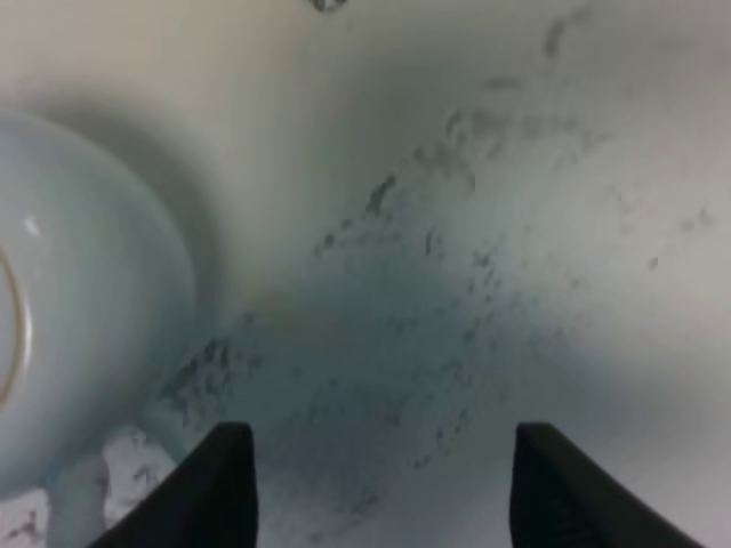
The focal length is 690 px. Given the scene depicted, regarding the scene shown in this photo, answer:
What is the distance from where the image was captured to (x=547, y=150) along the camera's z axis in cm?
16.2

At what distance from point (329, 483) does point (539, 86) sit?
108mm

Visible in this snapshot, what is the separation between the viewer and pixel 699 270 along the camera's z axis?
0.16m

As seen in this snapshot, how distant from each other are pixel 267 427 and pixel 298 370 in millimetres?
16

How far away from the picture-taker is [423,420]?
169 mm

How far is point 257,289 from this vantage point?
0.17 meters

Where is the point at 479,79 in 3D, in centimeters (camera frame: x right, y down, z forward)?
(2.5, -4.6, 16.2)

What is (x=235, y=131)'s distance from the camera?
0.17 metres

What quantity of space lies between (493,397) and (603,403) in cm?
2.6

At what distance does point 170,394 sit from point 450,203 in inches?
3.29

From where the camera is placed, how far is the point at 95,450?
0.18 m

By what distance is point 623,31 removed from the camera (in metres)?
0.16

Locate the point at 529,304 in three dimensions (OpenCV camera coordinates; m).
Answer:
(0.038, 0.006, 0.165)

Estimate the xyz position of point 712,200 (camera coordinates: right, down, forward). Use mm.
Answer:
(78, -18, 161)

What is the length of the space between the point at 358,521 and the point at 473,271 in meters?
0.07

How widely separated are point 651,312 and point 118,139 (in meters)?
0.13

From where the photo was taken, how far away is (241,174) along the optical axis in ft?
0.55

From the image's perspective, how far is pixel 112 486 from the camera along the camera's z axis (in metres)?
0.18
